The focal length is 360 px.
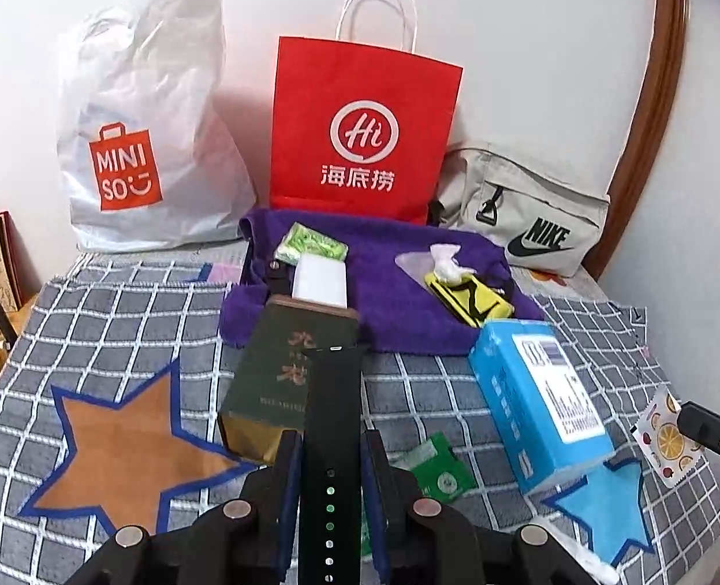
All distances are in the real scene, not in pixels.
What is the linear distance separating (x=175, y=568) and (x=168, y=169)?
37.2 centimetres

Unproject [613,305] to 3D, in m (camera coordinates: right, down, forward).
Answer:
(0.471, 0.002, 0.538)

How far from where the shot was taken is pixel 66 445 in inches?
7.46

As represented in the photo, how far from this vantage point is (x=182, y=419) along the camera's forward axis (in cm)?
24.1

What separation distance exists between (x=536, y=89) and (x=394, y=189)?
36.5 cm

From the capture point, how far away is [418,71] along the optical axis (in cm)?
37.9

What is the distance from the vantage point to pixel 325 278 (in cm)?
35.5

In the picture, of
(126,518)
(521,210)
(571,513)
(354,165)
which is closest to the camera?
(126,518)

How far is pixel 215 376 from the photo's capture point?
0.277m

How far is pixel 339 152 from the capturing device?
17.13 inches

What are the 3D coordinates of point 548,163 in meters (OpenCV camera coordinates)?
(0.374, -0.269, 0.606)

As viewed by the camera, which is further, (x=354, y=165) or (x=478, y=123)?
(x=478, y=123)

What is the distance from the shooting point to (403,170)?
0.462 metres

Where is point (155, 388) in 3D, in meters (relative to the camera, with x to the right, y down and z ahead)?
(-0.173, 0.076, 0.255)

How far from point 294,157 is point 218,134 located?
0.106 m

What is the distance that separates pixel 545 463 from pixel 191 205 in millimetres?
436

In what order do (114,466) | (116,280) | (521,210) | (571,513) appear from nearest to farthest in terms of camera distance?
(114,466)
(571,513)
(116,280)
(521,210)

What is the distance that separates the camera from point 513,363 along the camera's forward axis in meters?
0.285

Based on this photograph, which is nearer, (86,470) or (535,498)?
(86,470)

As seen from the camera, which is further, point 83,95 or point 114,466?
point 83,95

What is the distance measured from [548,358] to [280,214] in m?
0.363

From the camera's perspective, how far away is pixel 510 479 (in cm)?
25.4

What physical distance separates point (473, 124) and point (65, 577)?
0.756 meters
